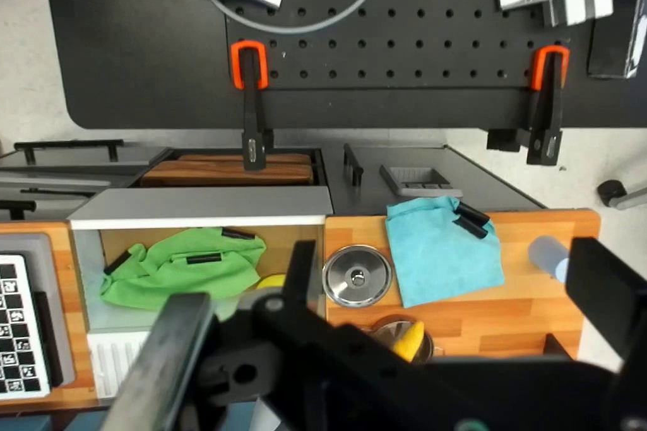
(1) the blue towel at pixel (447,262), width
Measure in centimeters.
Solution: 15.3 centimeters.
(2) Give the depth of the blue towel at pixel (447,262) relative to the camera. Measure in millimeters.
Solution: 672 millimeters.
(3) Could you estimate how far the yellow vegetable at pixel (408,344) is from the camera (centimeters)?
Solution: 64.8 centimeters.
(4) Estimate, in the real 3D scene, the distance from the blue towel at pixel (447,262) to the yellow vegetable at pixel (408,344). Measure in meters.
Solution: 0.129 meters.
